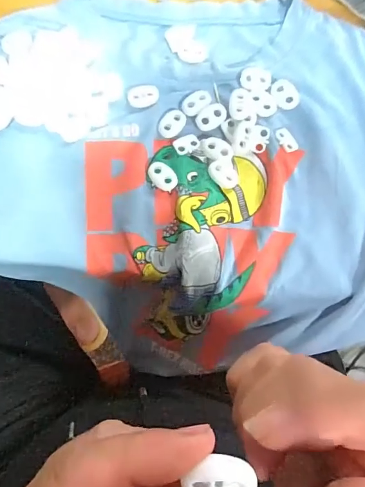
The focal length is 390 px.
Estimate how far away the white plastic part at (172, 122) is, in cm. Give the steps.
Edges: (182, 111), (161, 135)
Real size ≈ 2.3 cm
Size in the image = √((182 - 161)² + (135 - 111)²) = 32 px
Depth = focal length · real size / size in the image = 390 · 2.3 / 32 = 28.0 cm
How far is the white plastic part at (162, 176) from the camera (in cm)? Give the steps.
Edges: (148, 176), (177, 176)
Real size ≈ 2.0 cm
Size in the image = 177 - 148 = 29 px
Depth = focal length · real size / size in the image = 390 · 2.0 / 29 = 26.9 cm
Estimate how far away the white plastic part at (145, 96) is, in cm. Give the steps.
Edges: (126, 96), (159, 96)
Real size ≈ 2.3 cm
Size in the image = 159 - 126 = 33 px
Depth = focal length · real size / size in the image = 390 · 2.3 / 33 = 27.2 cm
